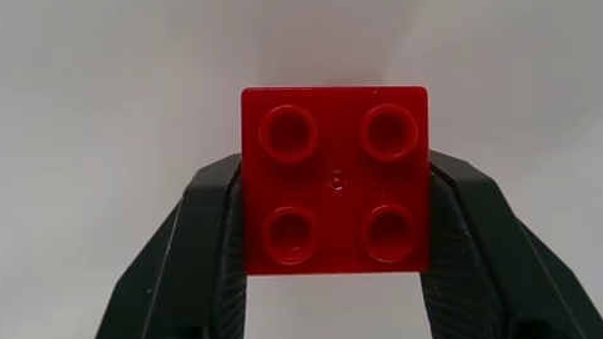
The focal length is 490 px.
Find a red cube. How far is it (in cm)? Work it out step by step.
Location: (335, 157)
Opposite edges: (242, 181), (428, 179)
Span in the image = √((428 − 242)² + (181 − 179)²) = 186 px
Actual span ≈ 3.1 cm
Distance = focal length × actual span / span in the image = 490 × 3.1 / 186 = 8.2 cm
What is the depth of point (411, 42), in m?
0.12
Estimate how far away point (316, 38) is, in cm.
12.2
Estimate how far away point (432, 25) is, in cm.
12.1
